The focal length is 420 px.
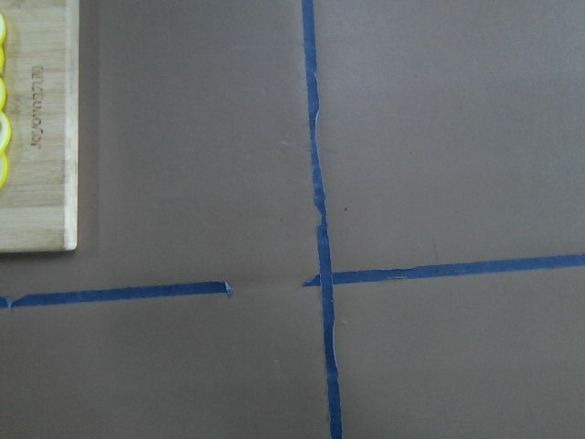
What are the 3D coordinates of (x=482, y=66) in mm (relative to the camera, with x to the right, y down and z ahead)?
(163, -132, 366)

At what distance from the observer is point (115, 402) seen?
35.3cm

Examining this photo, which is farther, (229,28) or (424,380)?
(229,28)

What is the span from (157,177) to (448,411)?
12.29 inches

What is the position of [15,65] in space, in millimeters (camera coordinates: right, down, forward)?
(-236, -130, 357)

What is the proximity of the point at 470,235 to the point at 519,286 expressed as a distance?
2.30 inches

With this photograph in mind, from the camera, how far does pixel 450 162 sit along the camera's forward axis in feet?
1.183

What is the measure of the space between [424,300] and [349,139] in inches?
5.90

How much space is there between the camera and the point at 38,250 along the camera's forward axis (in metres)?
0.348

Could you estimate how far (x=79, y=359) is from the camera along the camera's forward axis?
35.6 cm

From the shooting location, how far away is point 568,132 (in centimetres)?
36.1

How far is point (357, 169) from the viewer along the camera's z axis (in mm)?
362

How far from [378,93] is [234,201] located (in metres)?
0.156

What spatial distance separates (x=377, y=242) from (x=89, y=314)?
25.2 centimetres

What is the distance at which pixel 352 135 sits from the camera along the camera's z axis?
36.4 centimetres

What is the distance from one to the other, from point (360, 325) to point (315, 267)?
6.1 cm

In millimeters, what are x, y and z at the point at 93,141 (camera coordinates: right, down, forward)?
(-174, -67, 368)

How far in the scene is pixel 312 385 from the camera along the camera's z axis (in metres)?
0.350

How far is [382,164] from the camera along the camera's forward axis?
0.362 m
